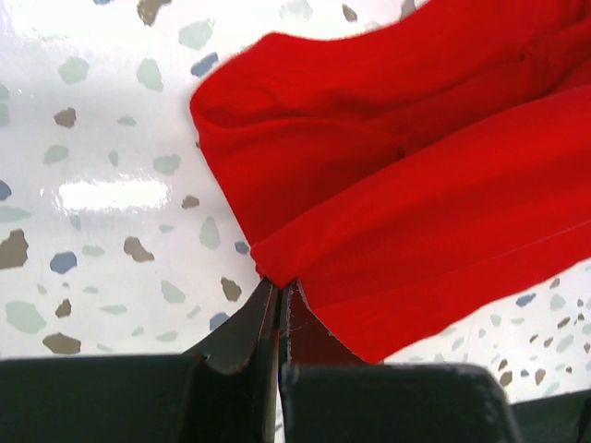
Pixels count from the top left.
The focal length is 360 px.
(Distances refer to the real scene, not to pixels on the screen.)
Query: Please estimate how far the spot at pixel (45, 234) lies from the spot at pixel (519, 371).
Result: 40.0 centimetres
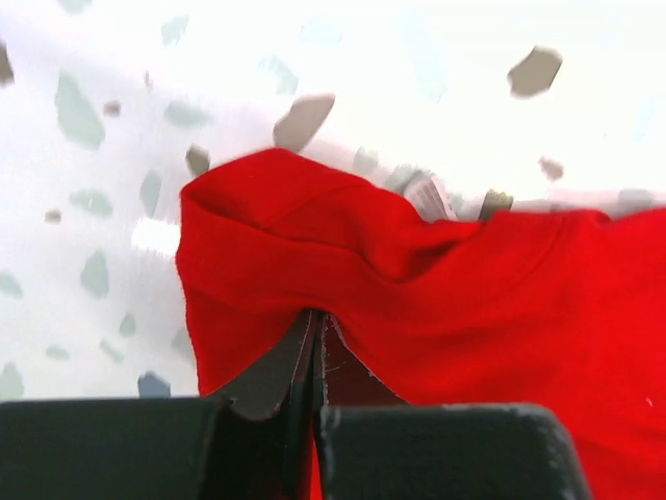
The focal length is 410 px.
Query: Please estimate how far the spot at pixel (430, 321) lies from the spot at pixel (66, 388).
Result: 14.0 centimetres
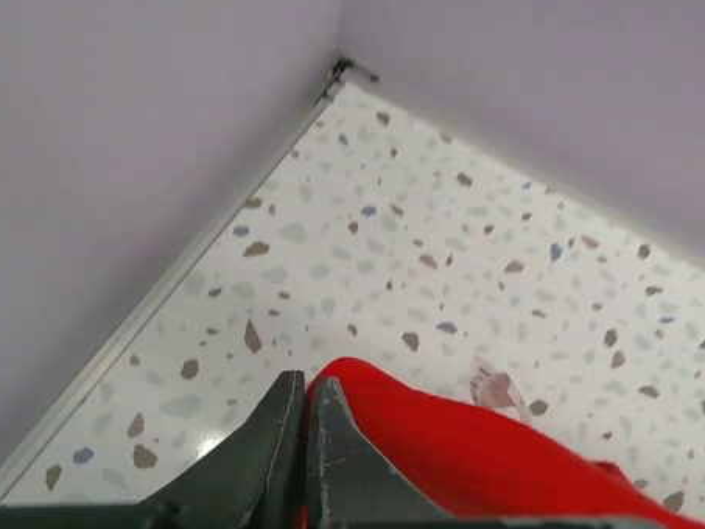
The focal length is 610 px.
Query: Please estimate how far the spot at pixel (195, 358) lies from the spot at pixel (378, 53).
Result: 40.4 centimetres
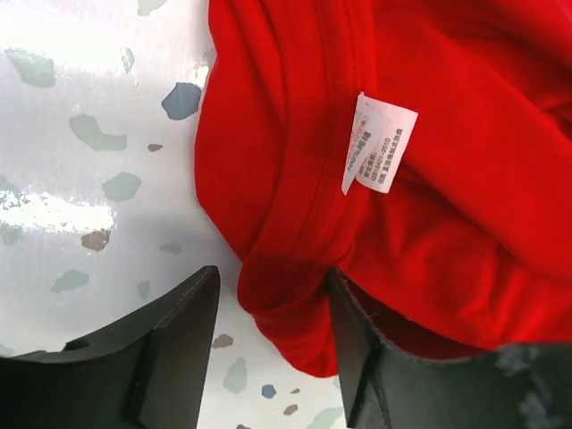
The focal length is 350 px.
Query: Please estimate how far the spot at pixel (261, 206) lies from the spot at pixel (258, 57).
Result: 5.7 centimetres
